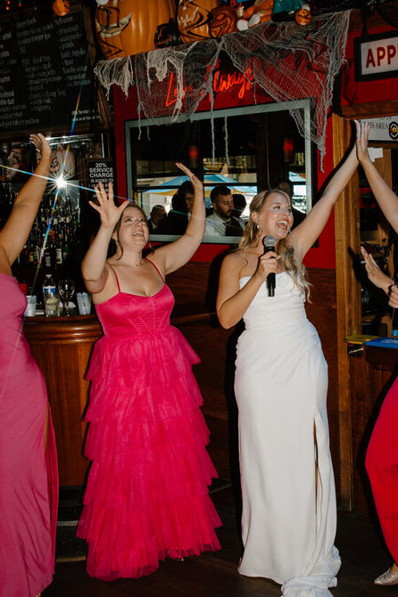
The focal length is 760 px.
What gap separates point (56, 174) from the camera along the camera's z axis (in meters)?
7.08

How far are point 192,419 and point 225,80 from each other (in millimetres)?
2502

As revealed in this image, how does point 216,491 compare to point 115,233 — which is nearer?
point 115,233

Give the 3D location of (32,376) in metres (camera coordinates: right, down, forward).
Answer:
(-0.84, 0.39, 3.94)

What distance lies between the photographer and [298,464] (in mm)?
3818

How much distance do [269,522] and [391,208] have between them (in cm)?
174

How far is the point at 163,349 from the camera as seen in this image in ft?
13.9

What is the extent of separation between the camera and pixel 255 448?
3.88 m

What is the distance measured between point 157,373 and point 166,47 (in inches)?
103

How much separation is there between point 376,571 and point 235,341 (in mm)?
1860

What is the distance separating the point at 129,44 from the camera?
5746 mm

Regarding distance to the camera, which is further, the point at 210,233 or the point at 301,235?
the point at 210,233

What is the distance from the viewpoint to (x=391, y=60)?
447cm

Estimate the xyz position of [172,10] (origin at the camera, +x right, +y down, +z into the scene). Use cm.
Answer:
(-21, -225, 586)

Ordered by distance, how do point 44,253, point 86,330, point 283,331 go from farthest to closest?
point 44,253, point 86,330, point 283,331

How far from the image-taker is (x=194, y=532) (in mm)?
4358

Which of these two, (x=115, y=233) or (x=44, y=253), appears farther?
(x=44, y=253)

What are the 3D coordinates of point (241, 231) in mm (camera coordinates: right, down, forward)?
(315, -501, 5623)

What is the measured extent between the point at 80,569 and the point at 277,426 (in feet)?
4.95

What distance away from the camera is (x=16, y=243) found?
4.09m

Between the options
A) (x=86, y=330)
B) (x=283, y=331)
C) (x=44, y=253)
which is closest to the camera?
(x=283, y=331)

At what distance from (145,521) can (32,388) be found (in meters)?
0.98

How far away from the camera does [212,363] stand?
18.8ft
